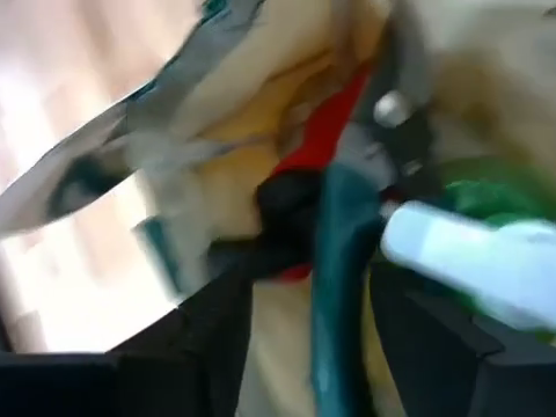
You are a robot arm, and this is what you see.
The surface at (56,229) and the surface at (418,301): which is further from the camera?
Answer: The surface at (56,229).
Which object, the surface at (46,132) or the surface at (222,351), has more distance to the camera?
Answer: The surface at (46,132).
Check: the surface at (163,294) nearer than 200 mm to camera? Write 1 for yes and 0 for no.
Answer: 0
What's the distance to the surface at (121,298) from the camera position?
Answer: 312 mm.
What distance separates the surface at (92,317) from the camera?
Answer: 325 mm.
